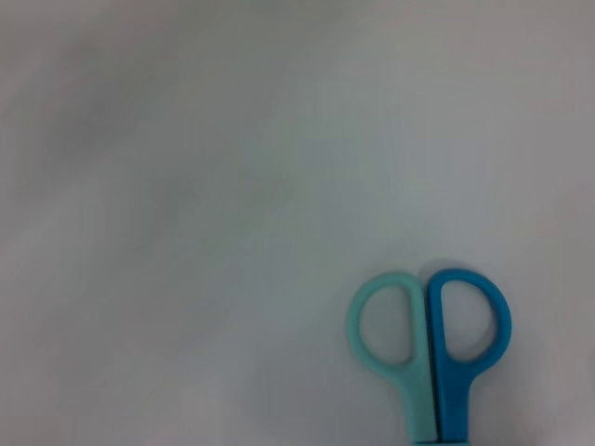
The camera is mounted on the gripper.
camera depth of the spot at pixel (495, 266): 7.5 in.
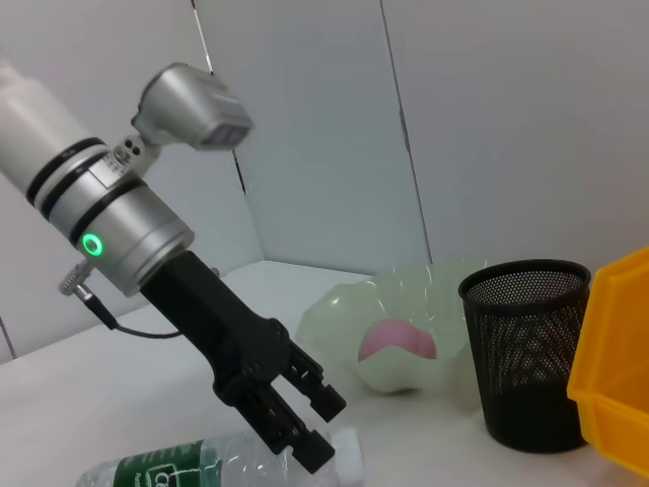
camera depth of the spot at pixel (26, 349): 34.8 in.
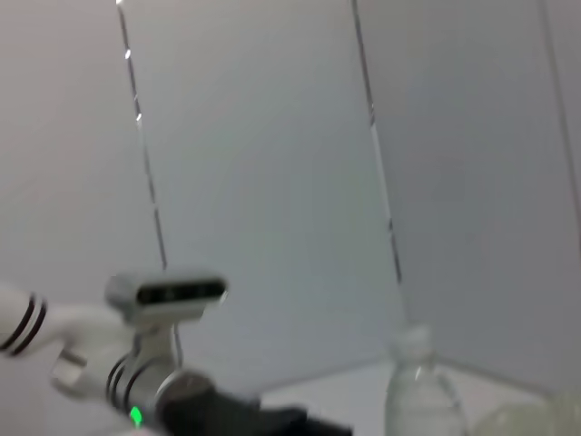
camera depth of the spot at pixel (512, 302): 29.7 in.
